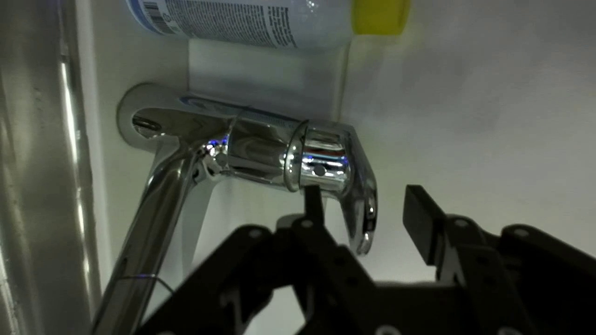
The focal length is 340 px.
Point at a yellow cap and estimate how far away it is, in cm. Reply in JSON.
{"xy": [379, 16], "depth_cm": 20.3}
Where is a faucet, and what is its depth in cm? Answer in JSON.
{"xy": [261, 149], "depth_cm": 23.1}
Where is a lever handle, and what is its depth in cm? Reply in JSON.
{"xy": [363, 214], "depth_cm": 21.0}
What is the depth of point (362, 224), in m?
0.212
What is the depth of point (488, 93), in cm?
24.7
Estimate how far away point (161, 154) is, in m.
0.246
